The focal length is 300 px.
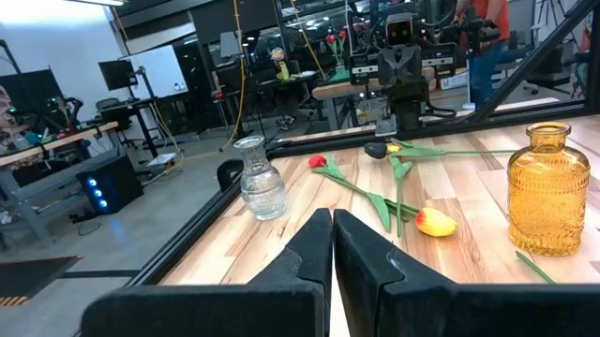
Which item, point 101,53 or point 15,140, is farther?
point 101,53

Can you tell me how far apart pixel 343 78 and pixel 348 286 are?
7.079ft

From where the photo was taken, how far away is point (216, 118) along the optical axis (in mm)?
5327

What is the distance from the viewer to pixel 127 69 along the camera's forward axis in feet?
11.82

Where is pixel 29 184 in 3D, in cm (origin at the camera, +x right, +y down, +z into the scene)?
(-239.8, 11.7, 263.2)

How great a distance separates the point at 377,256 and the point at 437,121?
2.435 feet

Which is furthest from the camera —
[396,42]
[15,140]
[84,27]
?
[84,27]

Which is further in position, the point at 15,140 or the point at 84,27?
the point at 84,27

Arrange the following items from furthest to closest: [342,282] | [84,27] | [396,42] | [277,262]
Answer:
[84,27] > [396,42] > [342,282] > [277,262]

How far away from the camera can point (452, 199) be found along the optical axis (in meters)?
0.44

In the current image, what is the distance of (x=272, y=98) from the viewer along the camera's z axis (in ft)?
14.32

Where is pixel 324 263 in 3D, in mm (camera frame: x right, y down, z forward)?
(5, 20, 67)

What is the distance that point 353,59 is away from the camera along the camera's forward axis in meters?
0.57

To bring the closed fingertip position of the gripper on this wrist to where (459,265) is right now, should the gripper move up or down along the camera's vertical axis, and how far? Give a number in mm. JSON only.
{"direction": "down", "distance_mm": 81}

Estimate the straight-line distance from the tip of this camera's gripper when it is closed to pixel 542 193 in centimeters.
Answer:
28.0

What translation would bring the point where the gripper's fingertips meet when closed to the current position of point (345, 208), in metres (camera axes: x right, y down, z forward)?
(0.058, 0.040, 0.380)

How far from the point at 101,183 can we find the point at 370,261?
142.34 inches

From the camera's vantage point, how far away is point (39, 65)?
3.61m

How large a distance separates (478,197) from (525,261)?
0.14 meters

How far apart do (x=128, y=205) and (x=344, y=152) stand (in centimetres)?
321.0

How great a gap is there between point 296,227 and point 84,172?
331.4cm

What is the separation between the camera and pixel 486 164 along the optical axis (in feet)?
1.70

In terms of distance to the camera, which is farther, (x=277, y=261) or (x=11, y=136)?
(x=11, y=136)

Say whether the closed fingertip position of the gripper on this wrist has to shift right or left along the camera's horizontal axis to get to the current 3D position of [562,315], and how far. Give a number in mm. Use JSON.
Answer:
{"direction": "right", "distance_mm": 21}

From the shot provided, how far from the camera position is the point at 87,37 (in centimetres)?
430.7

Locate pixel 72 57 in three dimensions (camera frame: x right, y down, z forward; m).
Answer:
(-3.114, -1.543, 4.055)

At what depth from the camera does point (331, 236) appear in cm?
8.3
